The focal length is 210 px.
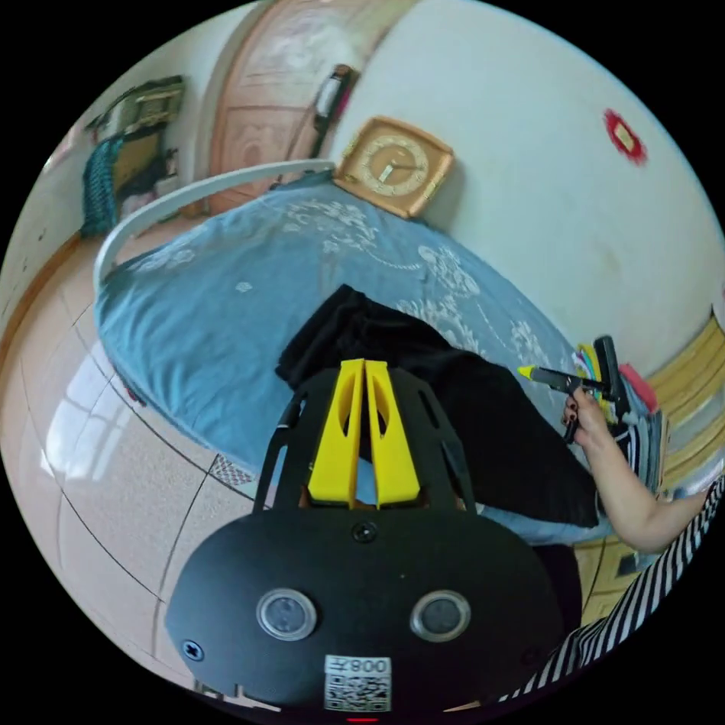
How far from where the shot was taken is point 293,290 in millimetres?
446

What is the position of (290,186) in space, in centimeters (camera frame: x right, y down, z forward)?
(-31.1, -75.9, 71.7)

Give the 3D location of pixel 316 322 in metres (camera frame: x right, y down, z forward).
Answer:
(-0.075, -0.066, 0.342)

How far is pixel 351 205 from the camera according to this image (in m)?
0.80

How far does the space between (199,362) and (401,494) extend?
0.38m

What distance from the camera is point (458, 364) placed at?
0.47 metres

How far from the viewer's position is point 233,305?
375 millimetres

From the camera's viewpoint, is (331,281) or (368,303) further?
(331,281)

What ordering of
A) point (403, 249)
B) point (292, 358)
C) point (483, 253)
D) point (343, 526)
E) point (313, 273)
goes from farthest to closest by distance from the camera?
point (483, 253)
point (403, 249)
point (313, 273)
point (292, 358)
point (343, 526)

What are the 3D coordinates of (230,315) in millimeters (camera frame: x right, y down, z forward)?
(-253, -92, 363)

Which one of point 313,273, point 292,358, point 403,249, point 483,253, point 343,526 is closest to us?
point 343,526

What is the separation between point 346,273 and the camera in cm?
54.2

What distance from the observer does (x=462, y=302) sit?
27.09 inches

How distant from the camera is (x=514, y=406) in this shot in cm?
49.4

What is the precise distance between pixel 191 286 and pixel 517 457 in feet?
2.79

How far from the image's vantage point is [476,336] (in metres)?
0.62

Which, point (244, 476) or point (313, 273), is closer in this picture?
point (313, 273)

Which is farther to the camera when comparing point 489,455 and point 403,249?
point 403,249

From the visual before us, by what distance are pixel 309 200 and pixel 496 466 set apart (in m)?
1.06

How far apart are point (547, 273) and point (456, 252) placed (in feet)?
2.03

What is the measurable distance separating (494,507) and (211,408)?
54.2 cm

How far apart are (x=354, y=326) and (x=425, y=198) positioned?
916 millimetres

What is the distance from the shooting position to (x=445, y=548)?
4.0 centimetres
